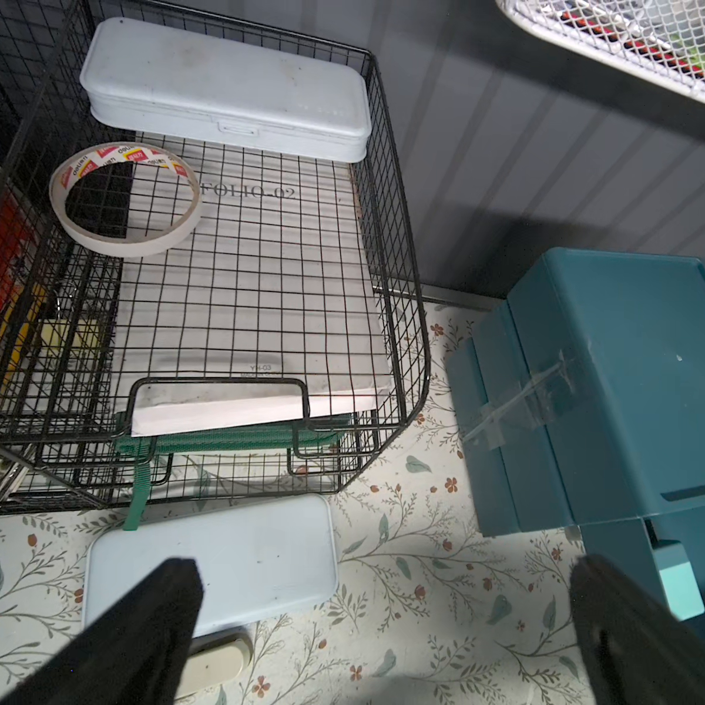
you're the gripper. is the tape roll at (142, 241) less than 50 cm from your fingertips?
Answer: yes
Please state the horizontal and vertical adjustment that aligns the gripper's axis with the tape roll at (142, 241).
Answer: left by 14.4 cm, up by 3.5 cm
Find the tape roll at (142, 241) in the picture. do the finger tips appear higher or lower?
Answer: lower
